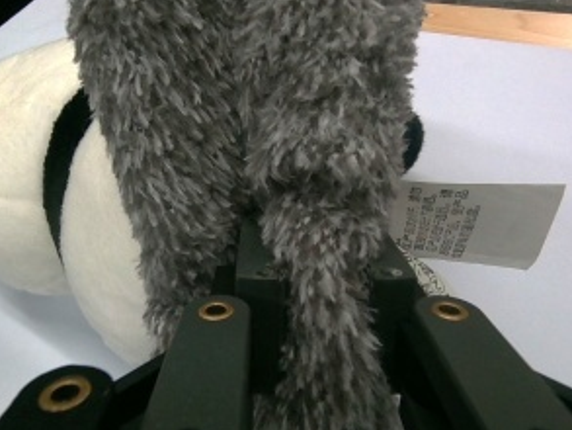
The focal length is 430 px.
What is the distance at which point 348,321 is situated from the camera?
2.89 inches

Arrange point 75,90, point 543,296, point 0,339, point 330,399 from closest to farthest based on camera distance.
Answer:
point 330,399
point 75,90
point 543,296
point 0,339

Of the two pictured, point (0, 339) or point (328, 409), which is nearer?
point (328, 409)

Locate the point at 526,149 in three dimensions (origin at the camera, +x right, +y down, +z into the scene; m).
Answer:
(0.137, -0.037, 0.245)

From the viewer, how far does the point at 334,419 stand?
7.3 centimetres

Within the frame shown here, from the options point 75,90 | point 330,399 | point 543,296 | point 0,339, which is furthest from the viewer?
point 0,339

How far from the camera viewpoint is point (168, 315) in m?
0.094

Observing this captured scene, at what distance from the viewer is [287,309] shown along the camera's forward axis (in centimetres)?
7.7

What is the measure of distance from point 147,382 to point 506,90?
0.926ft

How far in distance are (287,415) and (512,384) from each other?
3.8 cm

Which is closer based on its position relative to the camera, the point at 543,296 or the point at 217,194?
the point at 217,194

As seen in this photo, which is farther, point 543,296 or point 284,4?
point 543,296

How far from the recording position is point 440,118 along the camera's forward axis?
27.0 cm

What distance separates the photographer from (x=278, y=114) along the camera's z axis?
8.3 centimetres

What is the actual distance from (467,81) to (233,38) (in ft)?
0.793

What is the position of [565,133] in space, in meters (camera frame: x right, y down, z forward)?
(0.159, -0.046, 0.246)

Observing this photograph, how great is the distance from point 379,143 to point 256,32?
33mm

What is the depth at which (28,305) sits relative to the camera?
0.824 feet

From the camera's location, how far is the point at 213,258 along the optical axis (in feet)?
0.307

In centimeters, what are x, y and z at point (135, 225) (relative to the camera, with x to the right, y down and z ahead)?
(-3.2, 0.2, 9.0)

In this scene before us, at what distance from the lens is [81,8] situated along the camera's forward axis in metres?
0.082

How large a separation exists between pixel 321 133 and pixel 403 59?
22 mm

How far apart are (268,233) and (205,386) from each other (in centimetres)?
3.6
